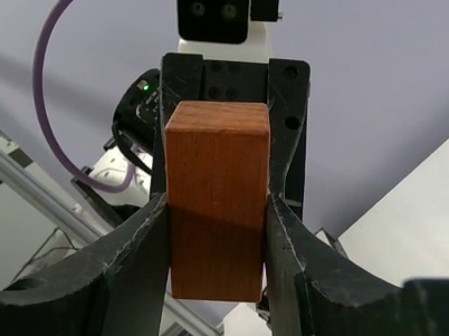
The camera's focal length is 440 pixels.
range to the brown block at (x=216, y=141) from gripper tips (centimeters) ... 2.6
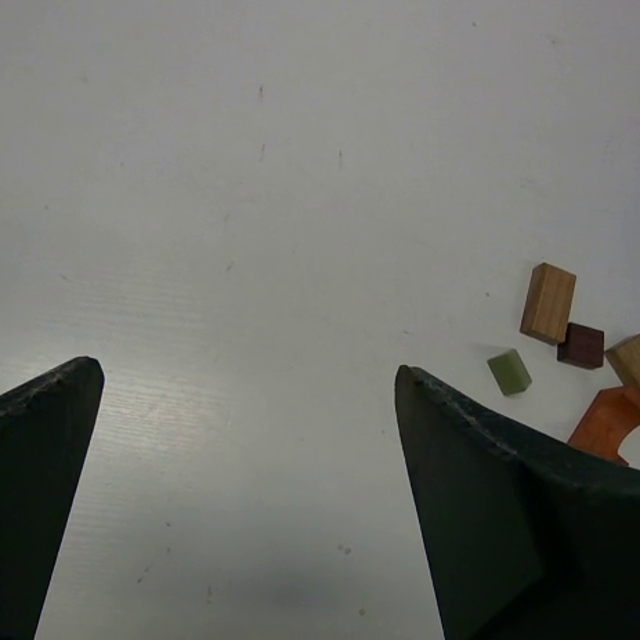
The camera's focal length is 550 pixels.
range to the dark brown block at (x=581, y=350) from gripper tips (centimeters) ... 36.2
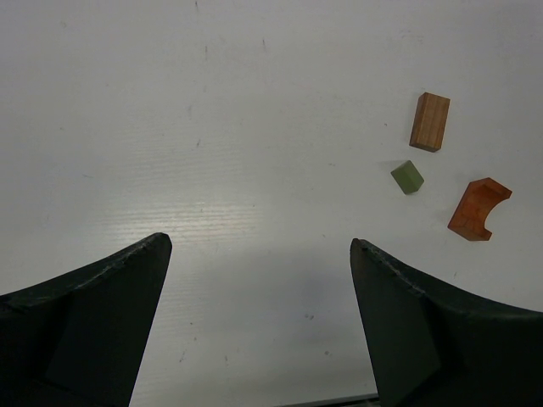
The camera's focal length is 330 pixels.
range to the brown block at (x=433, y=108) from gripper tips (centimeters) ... 30.5
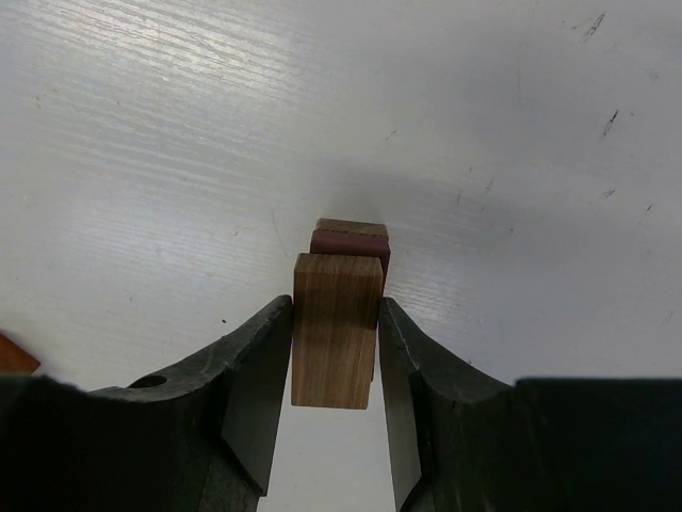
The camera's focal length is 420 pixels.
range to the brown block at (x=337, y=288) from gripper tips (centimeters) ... 1.3
